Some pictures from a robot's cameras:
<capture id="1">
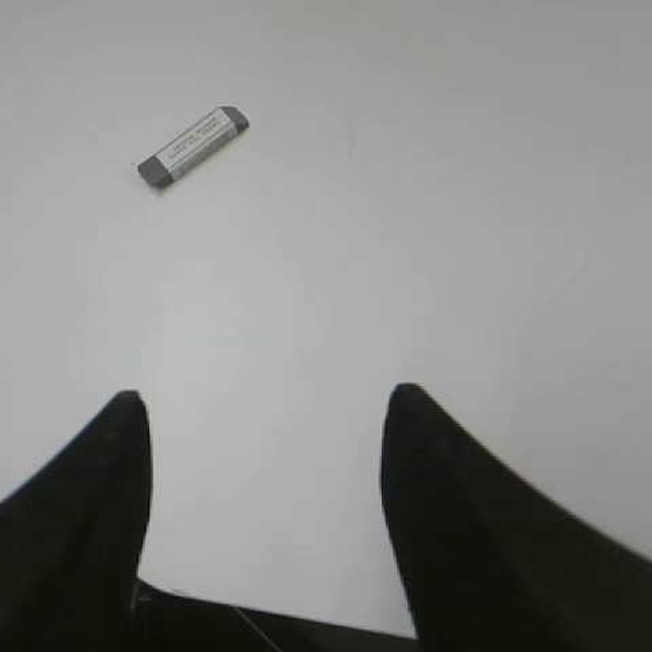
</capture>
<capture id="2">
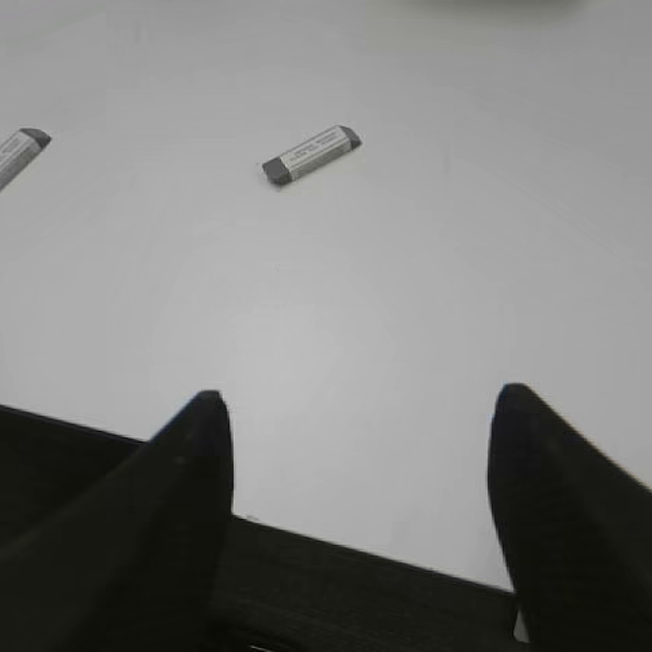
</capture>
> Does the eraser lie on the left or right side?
left
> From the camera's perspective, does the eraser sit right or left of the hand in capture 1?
left
